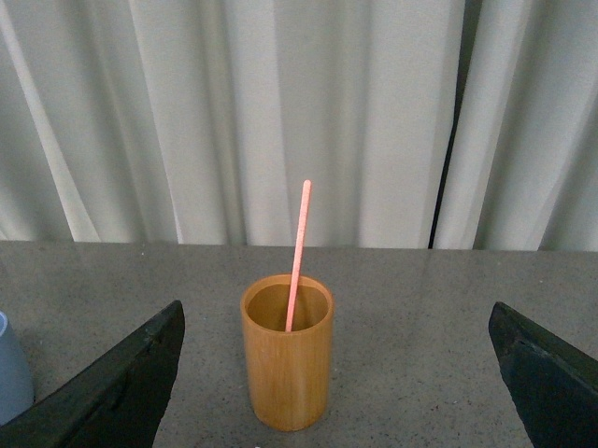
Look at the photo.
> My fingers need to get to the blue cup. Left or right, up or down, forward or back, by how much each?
I'd say 28.8 centimetres left, 23.6 centimetres down and 16.5 centimetres forward.
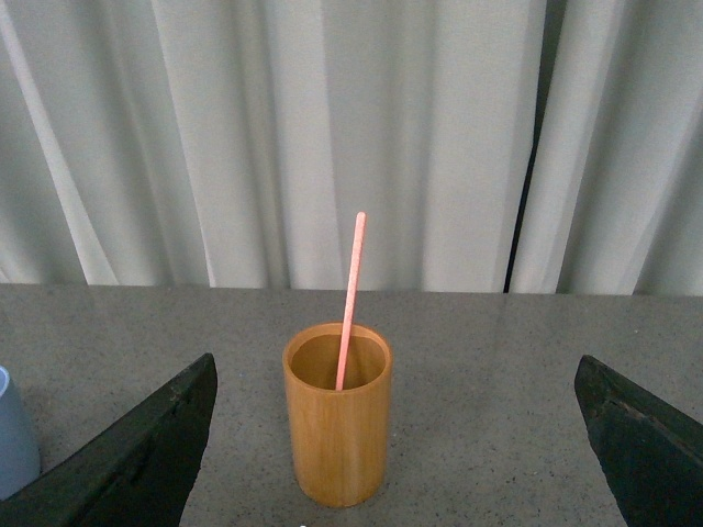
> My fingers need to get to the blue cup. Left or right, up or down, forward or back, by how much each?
I'd say 29.0 centimetres left, 26.0 centimetres down and 15.7 centimetres forward.
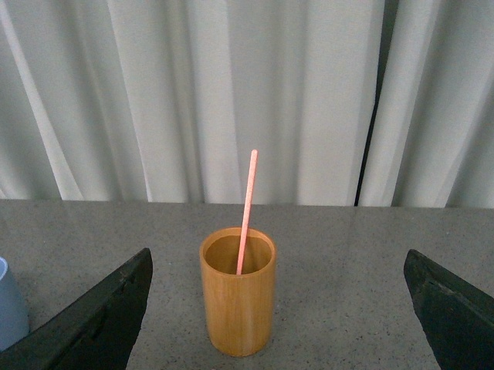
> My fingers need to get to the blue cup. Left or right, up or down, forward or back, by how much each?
I'd say 28.8 centimetres left, 25.1 centimetres down and 15.9 centimetres forward.
